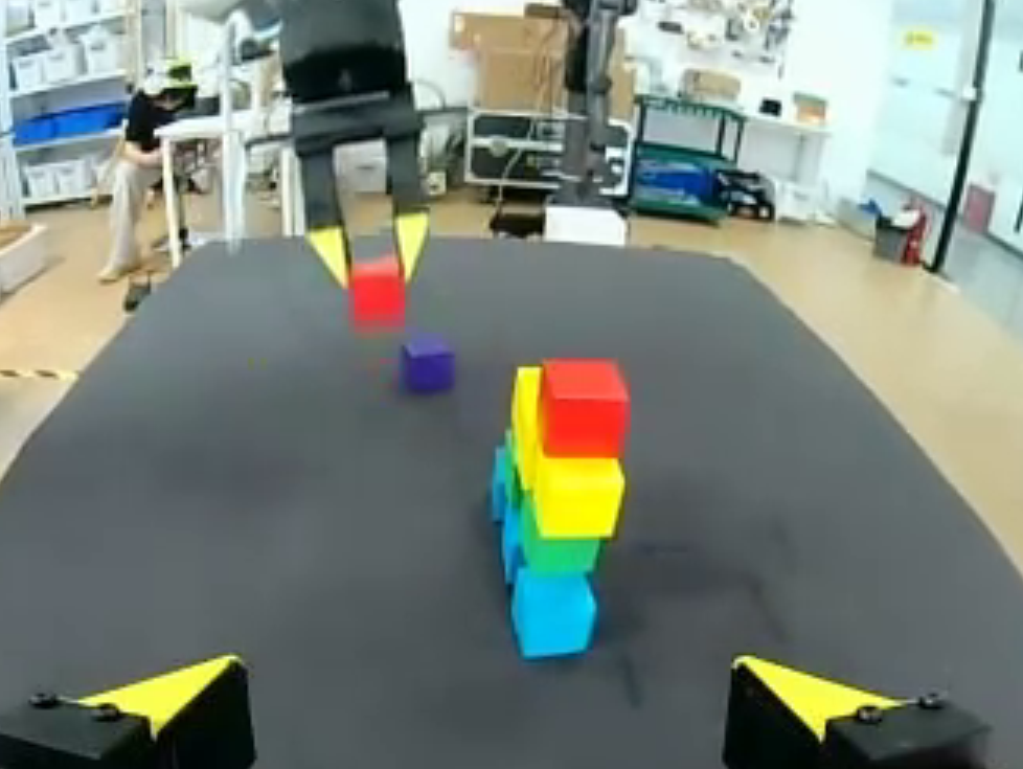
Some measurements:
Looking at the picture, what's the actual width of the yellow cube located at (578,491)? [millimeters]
approx. 37mm
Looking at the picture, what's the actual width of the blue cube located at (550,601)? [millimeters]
approx. 35mm
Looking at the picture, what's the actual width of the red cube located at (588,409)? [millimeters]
approx. 33mm
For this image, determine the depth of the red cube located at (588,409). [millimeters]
approx. 253mm
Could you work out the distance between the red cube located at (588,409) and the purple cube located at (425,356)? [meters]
approx. 0.231m
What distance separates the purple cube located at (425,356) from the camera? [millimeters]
approx. 461mm
